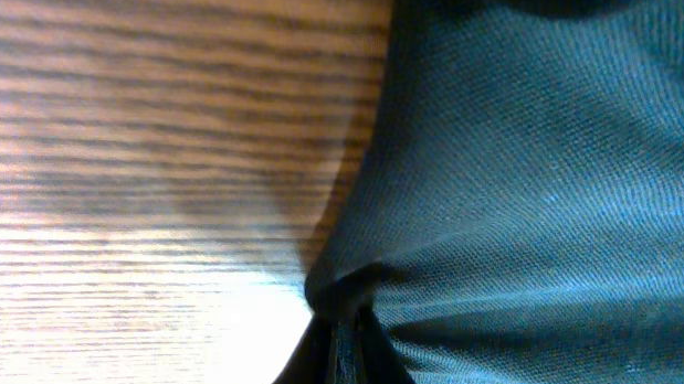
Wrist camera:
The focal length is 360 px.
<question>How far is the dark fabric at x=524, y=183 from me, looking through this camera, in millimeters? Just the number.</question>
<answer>73</answer>
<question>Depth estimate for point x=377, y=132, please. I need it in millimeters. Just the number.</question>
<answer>65</answer>
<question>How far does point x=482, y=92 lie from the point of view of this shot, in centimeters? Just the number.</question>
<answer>6.2</answer>
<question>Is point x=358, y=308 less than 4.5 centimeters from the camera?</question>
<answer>Nope</answer>
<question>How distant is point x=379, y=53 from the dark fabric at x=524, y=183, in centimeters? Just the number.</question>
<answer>4.1</answer>
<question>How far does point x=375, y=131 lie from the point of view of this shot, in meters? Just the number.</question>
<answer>0.065</answer>
